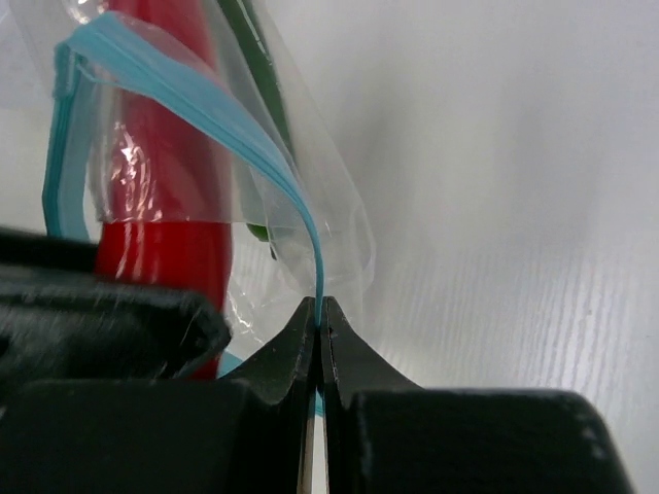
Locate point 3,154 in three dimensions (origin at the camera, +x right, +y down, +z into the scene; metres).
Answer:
(-0.283, -0.083, 0.347)

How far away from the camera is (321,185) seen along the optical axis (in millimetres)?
252

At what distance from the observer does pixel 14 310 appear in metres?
0.07

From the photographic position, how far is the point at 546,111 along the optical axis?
22.2 centimetres

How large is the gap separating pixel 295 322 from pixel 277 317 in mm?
164

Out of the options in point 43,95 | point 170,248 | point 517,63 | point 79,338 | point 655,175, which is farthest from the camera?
point 43,95

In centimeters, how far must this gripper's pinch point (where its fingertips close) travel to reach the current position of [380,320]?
10.4

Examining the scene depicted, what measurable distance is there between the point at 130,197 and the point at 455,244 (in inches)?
7.32

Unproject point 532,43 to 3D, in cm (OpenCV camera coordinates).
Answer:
(11.5, -11.7, 22.5)

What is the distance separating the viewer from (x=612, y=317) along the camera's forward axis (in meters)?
0.21

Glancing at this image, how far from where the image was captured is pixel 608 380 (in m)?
0.21

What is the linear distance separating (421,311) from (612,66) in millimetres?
167

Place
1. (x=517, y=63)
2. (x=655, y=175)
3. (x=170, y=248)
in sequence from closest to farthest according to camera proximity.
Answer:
(x=170, y=248) → (x=655, y=175) → (x=517, y=63)

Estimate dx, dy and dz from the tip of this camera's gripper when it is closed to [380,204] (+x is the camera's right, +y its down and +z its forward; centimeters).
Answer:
(3.5, -4.8, 9.8)

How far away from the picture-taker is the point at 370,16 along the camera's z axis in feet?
0.83

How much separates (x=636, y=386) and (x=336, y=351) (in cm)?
19.6

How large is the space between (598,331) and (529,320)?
3.4 cm

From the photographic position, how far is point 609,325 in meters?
0.21

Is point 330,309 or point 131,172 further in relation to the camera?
point 330,309

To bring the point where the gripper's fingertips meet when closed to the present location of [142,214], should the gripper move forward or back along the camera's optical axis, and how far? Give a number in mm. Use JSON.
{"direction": "back", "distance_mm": 59}

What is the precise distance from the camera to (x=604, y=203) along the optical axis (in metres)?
0.21

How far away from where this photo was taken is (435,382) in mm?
234

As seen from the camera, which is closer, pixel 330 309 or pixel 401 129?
pixel 330 309

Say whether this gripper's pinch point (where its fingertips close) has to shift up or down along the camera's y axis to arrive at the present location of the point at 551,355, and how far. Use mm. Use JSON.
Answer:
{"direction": "down", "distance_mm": 37}

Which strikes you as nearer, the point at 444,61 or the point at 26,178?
the point at 444,61

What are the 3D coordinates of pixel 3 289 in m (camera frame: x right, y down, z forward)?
(-0.054, 0.007, 0.066)

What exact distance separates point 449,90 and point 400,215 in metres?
0.08
